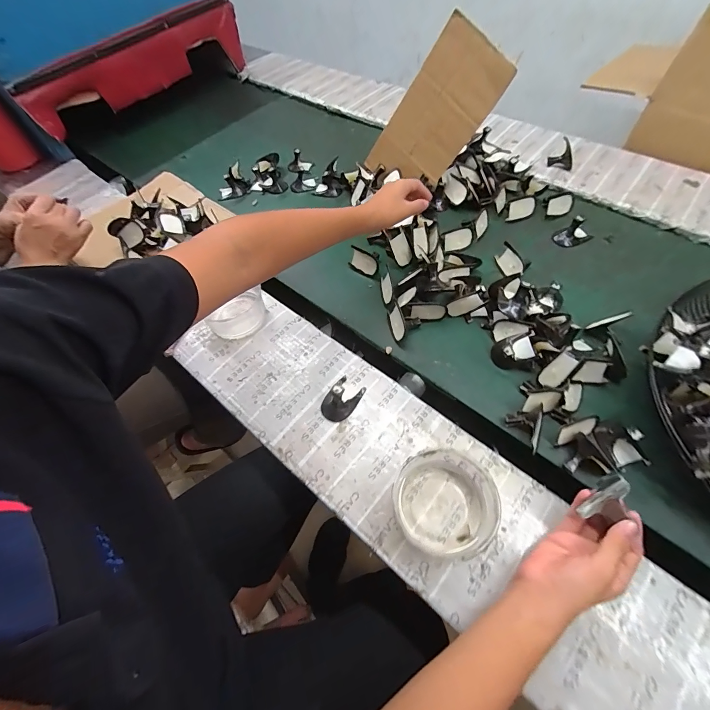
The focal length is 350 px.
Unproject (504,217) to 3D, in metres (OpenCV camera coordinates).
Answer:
(0.320, -0.295, 0.756)

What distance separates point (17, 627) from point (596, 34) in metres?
2.168

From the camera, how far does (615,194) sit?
742 millimetres

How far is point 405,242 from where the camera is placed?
0.686 metres

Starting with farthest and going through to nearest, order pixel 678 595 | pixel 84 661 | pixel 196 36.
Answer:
pixel 196 36, pixel 678 595, pixel 84 661

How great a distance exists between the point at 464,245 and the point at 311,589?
1.103 meters

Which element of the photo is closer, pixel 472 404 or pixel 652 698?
pixel 652 698

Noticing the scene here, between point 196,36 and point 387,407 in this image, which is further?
point 196,36

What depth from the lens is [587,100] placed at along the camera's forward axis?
147.9cm

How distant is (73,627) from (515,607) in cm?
37.1

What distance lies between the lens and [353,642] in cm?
47.1

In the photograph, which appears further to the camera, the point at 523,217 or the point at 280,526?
the point at 523,217

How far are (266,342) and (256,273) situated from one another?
221 millimetres

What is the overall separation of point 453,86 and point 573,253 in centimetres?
38.3

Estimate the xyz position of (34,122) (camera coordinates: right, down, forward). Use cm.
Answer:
(-85.7, -62.2, 94.3)

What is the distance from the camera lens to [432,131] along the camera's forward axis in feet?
2.261

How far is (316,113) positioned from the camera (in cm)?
107.1

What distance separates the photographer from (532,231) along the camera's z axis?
722 mm

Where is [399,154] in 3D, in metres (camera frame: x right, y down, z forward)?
(0.094, -0.421, 0.741)

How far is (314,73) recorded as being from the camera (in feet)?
3.833

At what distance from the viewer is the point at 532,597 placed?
13.88 inches

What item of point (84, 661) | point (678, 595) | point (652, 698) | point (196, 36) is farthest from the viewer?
point (196, 36)

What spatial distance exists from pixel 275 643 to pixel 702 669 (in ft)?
1.589
